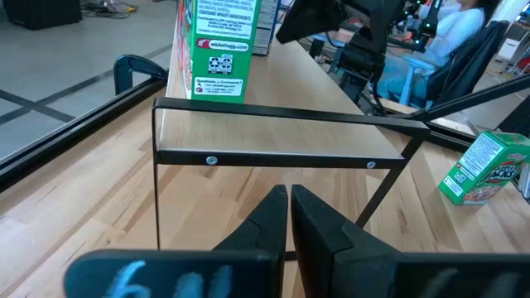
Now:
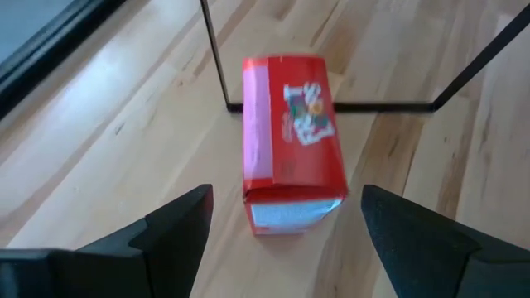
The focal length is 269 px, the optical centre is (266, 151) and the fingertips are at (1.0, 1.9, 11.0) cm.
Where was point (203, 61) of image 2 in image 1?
[135, 215]
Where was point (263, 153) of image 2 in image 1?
out of view
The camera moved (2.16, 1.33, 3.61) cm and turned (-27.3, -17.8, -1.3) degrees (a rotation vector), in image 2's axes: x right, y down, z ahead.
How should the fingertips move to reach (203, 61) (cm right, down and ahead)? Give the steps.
Same point in image 1: (135, 215)
Lens distortion: small
With the camera's turn undone = (135, 215) rotated by (27.3, 17.8, 1.3) degrees = (228, 82)
Disparity in x = 228 − 203 = 25 px
Pixels from centre = 228 − 266 = -38 px
Depth = (focal length × move right − pixels from centre × move ahead) ÷ disparity = (269 × 2.16 − (-38) × 3.61) ÷ 25 = (581.04 − (-137.18)) ÷ 25 = 718.22 ÷ 25 = 28.7 cm
Right of the camera = (x − centre x) × depth ÷ focal length = (203 − 266) × 28.7 ÷ 269 = -6.7 cm
Down from the camera = (y − centre y) × depth ÷ focal length = (61 − 151) × 28.7 ÷ 269 = -9.6 cm
From the fingertips = (right, down, depth) − fingertips = (-6.7, -9.6, 28.7) − (1.0, 1.9, 11.0) = (-7.7, -11.5, 17.7) cm
Between the fingers? no
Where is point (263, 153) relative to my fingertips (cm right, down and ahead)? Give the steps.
Same point in image 1: out of view, so can't triangulate
Depth ≈ 10.7 cm
Right of the camera = (x − centre x) × depth ÷ focal length = (263 − 266) × 10.7 ÷ 269 = -0.1 cm
Down from the camera = (y − centre y) × depth ÷ focal length = (153 − 151) × 10.7 ÷ 269 = 0.1 cm
From the fingertips = (right, down, depth) − fingertips = (-0.1, 0.1, 10.7) − (1.0, 1.9, 11.0) = (-1.1, -1.8, -0.3) cm
Between the fingers? no
